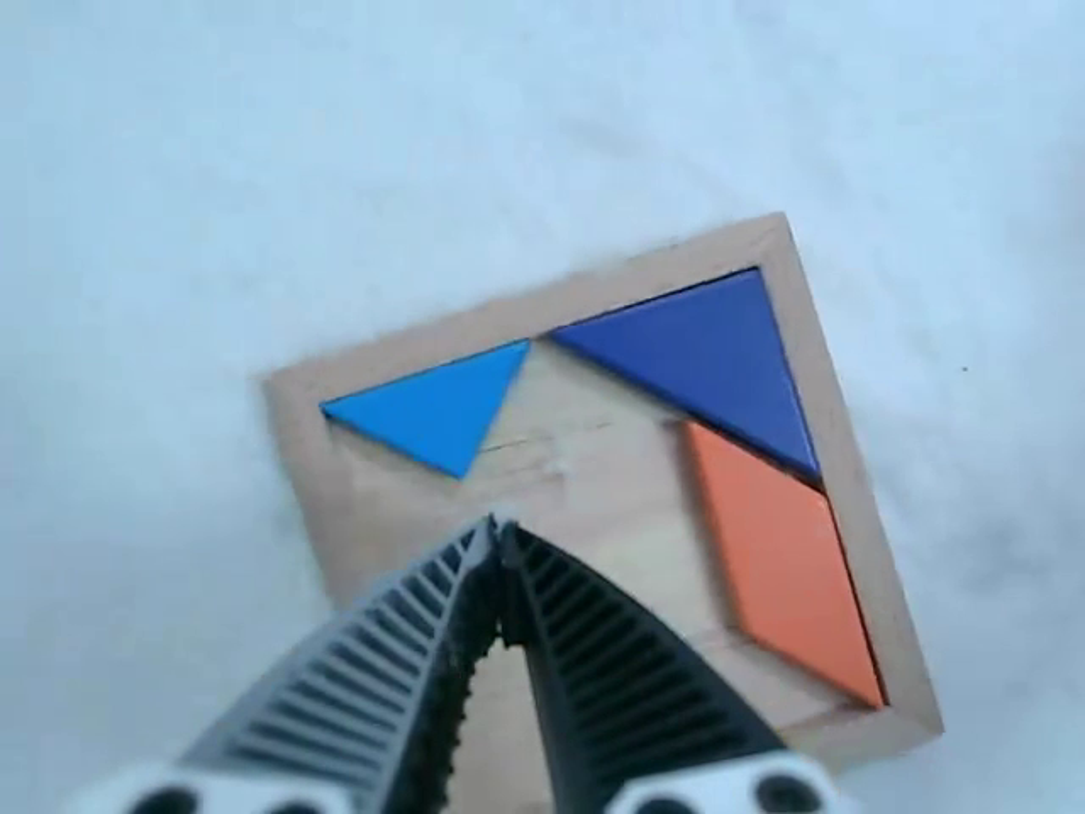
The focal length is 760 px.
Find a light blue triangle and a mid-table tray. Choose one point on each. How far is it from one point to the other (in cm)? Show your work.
Light blue triangle: pixel (434, 407), depth: about 16.6 cm
Mid-table tray: pixel (594, 494), depth: about 17.3 cm
Gap across the image: about 4.0 cm
Depth gap = 17.3 - 16.6 = 0.7 cm
Total distance = sqrt(gap across the image^2 + depth gap^2) = sqrt(4.0^2 + 0.7^2) = 4.1 cm
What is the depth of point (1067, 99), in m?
0.175
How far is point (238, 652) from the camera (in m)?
0.174
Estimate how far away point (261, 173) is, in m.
0.173
